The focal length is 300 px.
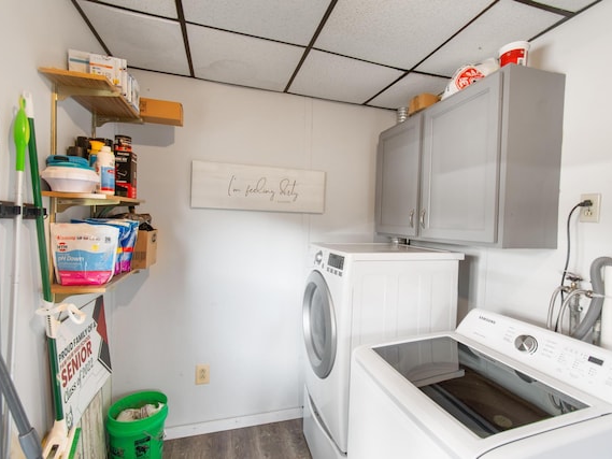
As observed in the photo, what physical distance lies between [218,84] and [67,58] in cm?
83

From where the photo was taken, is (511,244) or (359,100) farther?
(359,100)

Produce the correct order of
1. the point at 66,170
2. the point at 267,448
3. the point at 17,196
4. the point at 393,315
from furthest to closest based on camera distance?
the point at 267,448 > the point at 393,315 > the point at 66,170 > the point at 17,196

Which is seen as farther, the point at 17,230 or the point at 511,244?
the point at 511,244

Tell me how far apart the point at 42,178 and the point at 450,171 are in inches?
67.8

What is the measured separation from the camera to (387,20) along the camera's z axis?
1279 mm

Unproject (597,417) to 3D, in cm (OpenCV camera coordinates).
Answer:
(74, 48, 74)

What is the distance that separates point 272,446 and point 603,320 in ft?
6.02

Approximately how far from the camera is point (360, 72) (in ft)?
5.68

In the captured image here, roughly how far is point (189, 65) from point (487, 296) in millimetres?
2134

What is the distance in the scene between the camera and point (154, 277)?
6.12 ft

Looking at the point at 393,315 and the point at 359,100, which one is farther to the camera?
the point at 359,100

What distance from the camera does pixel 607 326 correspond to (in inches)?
40.8

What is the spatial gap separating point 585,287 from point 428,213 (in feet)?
2.38

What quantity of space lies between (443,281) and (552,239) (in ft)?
1.63

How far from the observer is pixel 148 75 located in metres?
1.83

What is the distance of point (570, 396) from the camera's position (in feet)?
2.77

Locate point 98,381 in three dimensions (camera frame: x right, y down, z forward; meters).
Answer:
(-1.06, 0.77, 1.54)

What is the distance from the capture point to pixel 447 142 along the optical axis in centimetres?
148

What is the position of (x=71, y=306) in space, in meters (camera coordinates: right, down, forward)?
(-0.78, 0.26, 1.01)

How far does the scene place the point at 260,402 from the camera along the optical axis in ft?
6.76

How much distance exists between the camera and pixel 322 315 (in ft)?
5.47

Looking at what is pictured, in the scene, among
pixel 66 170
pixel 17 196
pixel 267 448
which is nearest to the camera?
pixel 17 196
